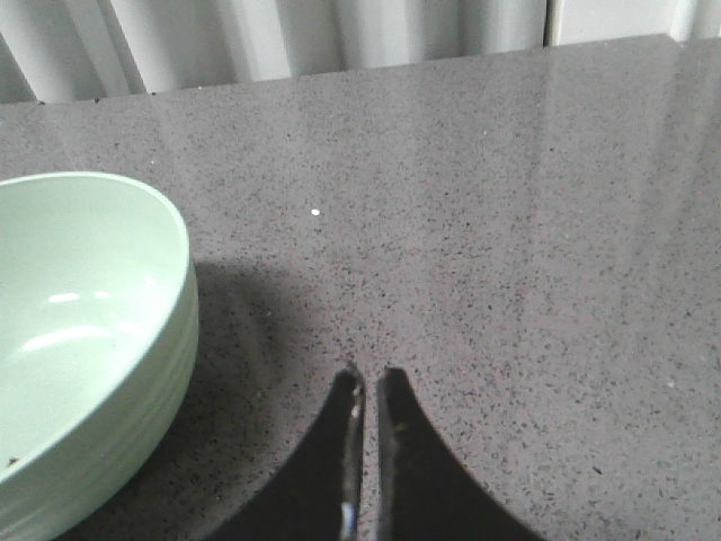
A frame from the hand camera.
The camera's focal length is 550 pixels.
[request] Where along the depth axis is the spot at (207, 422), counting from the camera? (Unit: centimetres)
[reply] 28.1cm
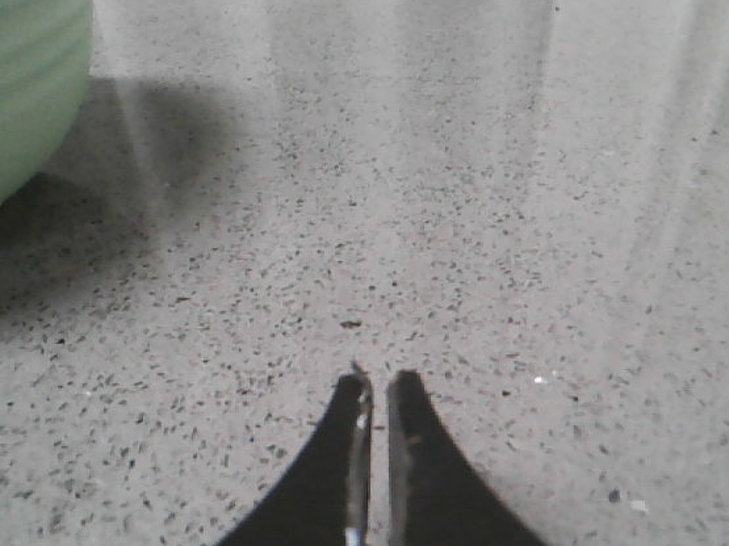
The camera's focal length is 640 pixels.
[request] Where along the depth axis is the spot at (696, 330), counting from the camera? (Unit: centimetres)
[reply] 18.5cm
